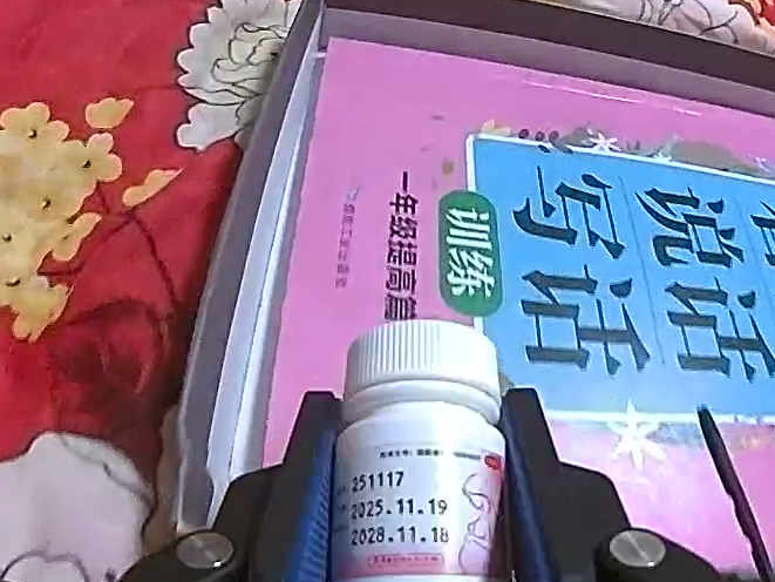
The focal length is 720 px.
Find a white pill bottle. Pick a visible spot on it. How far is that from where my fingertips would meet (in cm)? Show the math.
Where the fingertips would meet: pixel (422, 416), depth ≈ 13.1 cm
White pill bottle: pixel (421, 441), depth ≈ 9.6 cm
Ahead = object depth - fingertip depth = 9.6 - 13.1 = -3.5 cm
Right of the fingertips ≈ 0.0 cm
Down from the fingertips ≈ -0.5 cm
Straight-line distance = √(ahead² + right² + down²) = √((-3.5)² + 0.0² + (-0.5)²) = 3.5 cm
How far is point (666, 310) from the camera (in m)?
0.226
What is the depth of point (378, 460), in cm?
9.6
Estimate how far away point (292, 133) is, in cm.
23.8
